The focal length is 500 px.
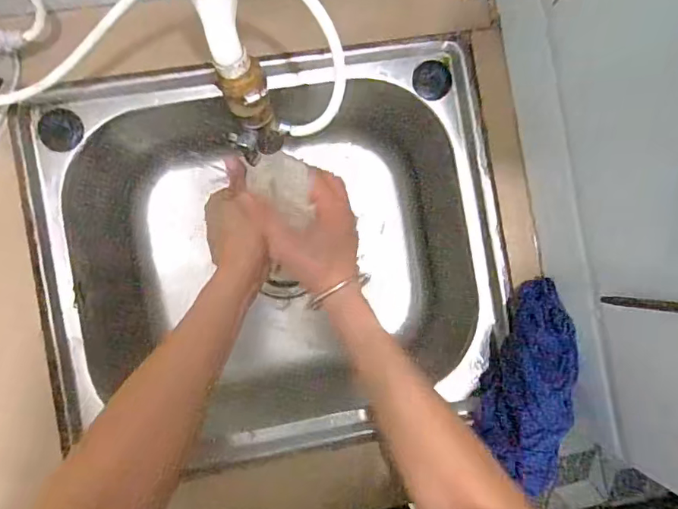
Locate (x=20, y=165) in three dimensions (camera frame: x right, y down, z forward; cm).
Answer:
(-29.1, -8.2, 46.1)

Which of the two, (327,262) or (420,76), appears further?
(420,76)

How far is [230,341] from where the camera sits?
1.392ft

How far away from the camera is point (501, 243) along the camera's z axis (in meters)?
0.49

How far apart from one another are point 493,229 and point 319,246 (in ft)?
0.60

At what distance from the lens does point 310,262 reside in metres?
0.43

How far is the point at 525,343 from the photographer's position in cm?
46.4

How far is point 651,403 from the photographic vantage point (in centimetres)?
35.7

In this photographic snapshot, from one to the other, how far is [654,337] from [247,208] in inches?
13.26

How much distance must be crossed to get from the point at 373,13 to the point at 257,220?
257 mm

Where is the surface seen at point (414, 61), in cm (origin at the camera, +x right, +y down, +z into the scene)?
(7.6, -19.5, 49.8)

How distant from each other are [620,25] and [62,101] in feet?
1.52

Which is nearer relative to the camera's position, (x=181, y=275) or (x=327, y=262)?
(x=327, y=262)

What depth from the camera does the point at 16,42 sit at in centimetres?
41.6

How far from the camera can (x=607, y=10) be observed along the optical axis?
13.06 inches

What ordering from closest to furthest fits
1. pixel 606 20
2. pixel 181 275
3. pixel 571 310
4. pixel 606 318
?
pixel 606 20 < pixel 606 318 < pixel 571 310 < pixel 181 275

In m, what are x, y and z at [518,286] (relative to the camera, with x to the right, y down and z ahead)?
(0.177, 0.031, 0.484)

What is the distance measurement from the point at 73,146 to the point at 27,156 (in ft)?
0.13

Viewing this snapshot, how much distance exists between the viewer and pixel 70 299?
0.48 m

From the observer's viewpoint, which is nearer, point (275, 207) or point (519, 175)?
point (275, 207)

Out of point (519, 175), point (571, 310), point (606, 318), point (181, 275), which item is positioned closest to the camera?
point (606, 318)

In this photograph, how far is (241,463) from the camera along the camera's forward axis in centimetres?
47.5

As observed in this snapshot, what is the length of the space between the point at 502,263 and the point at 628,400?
0.17 m
